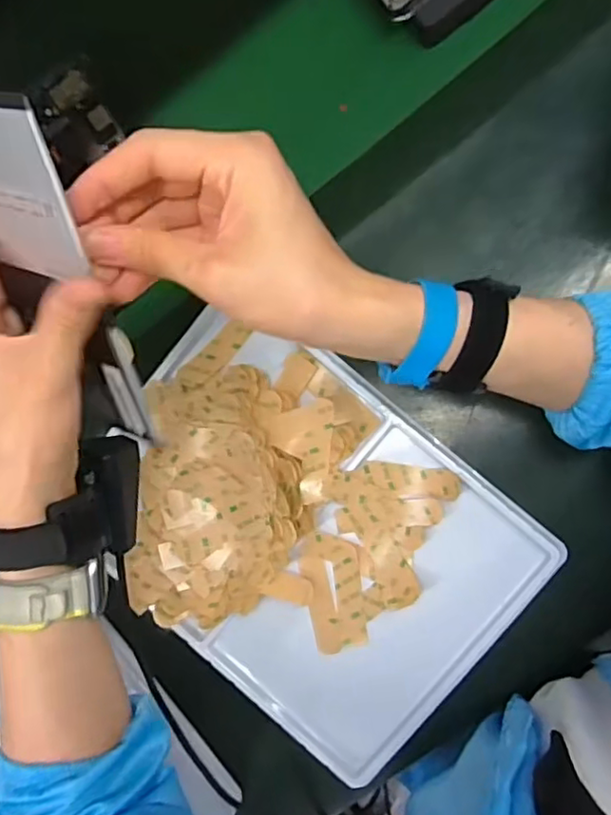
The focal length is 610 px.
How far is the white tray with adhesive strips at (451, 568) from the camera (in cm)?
46.0
